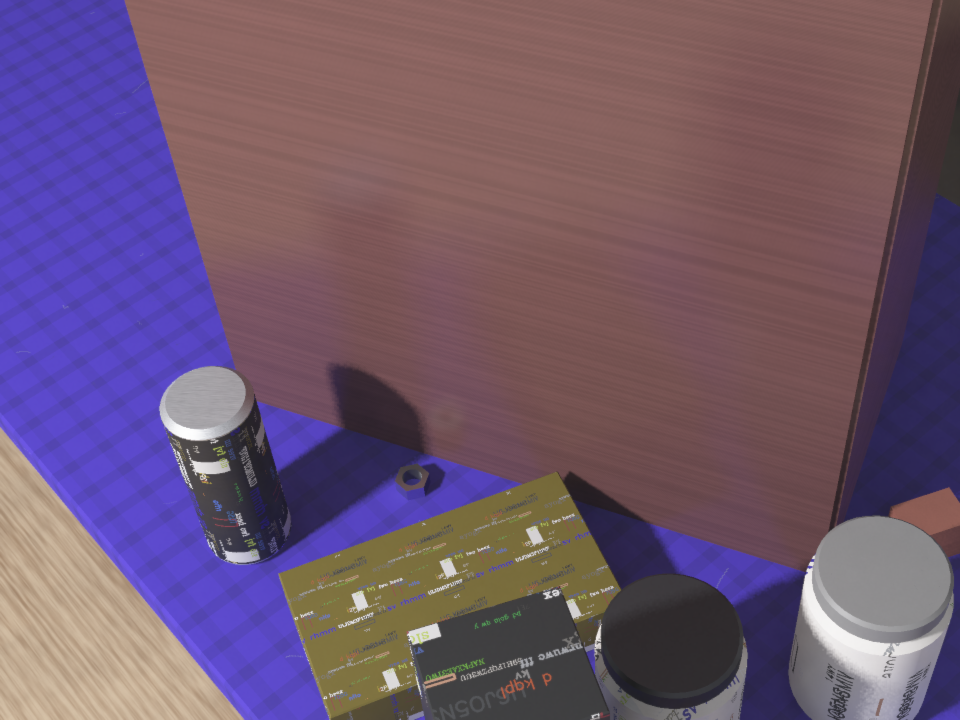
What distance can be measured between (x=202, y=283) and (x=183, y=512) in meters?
0.20

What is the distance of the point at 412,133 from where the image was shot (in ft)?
2.42

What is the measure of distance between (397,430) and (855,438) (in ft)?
0.98

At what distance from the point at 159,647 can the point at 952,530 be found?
109.3 cm

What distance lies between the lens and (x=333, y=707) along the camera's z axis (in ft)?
2.62

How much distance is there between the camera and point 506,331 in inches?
32.44

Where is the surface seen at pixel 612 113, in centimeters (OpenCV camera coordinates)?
(6.0, -11.2, 67.3)

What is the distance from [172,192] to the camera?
1.13m

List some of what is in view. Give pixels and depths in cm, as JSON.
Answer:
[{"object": "jar", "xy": [671, 652], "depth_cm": 74.3}, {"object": "box", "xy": [435, 584], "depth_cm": 84.5}]

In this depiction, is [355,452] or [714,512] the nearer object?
[714,512]

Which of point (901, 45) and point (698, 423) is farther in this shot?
point (698, 423)

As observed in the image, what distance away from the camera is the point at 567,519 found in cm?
86.8

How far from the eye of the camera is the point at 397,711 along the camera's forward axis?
2.684 feet

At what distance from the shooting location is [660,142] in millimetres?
674

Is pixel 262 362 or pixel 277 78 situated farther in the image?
pixel 262 362

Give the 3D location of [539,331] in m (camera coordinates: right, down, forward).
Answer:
(0.033, -0.016, 0.812)

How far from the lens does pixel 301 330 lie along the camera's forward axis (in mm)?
907

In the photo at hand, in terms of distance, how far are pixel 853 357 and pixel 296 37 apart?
0.31 metres
